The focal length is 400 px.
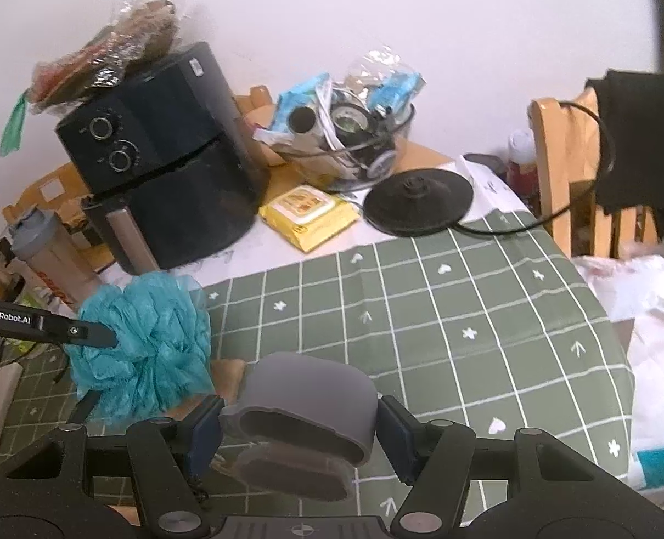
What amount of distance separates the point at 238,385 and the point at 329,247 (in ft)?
0.727

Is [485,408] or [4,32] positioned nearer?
[485,408]

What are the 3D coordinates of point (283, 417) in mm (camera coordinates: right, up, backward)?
(-14, -45, -118)

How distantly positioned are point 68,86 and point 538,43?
34.09 inches

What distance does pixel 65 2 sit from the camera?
620mm

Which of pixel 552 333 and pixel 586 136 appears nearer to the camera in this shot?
pixel 552 333

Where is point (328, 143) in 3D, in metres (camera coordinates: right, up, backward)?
(-0.002, 0.165, -0.523)

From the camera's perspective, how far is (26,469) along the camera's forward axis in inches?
2.31

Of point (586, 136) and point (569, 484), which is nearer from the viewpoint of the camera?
point (569, 484)

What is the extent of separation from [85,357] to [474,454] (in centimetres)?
27.8

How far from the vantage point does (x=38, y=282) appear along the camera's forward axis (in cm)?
65.1

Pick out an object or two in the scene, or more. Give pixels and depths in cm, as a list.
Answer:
- grey foam slipper (308, 397): 11.9 cm

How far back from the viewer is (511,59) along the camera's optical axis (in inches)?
29.02

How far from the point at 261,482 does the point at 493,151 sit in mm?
918

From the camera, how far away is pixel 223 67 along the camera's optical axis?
2.443 ft

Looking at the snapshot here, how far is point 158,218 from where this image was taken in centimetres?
53.3

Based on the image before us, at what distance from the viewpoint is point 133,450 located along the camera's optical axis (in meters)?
0.074

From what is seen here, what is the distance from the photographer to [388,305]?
43.3 centimetres
